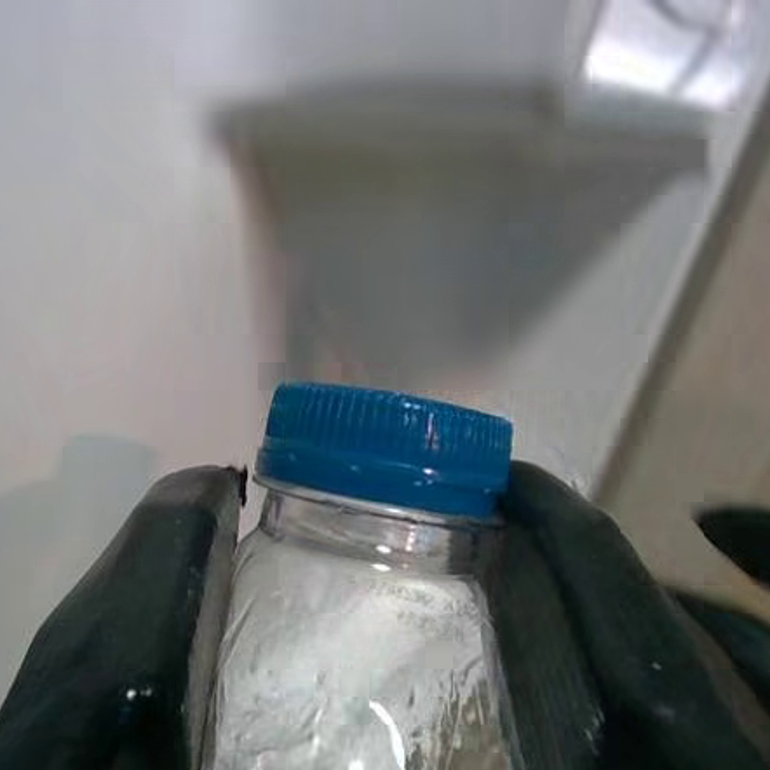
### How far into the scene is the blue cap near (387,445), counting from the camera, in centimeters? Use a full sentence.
Measured from the camera, the blue cap near (387,445) is 8.1 cm away.

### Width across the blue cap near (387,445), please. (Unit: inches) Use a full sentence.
For the blue cap near (387,445), the width is 0.5 in.

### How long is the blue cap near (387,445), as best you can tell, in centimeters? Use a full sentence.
Judging from the image, the blue cap near (387,445) is about 3.0 cm long.

